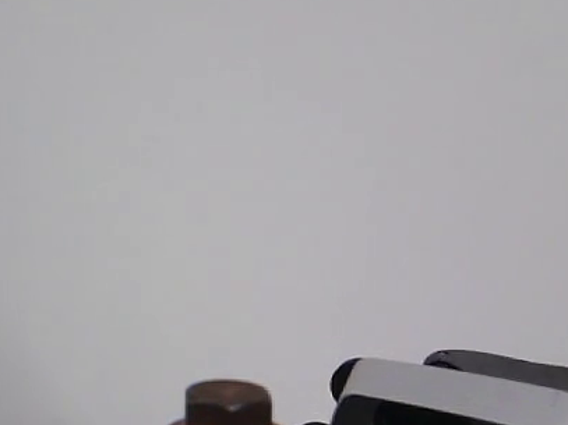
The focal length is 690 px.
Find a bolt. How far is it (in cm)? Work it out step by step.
Location: (230, 411)
Opposite edges: (186, 411), (271, 411)
Apparent size = 271 - 186 = 85 px
Real size ~ 1.3 cm
Depth = focal length * real size / apparent size = 690 * 1.3 / 85 = 10.6 cm
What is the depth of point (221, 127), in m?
0.668
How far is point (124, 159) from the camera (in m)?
0.707
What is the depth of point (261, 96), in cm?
64.9
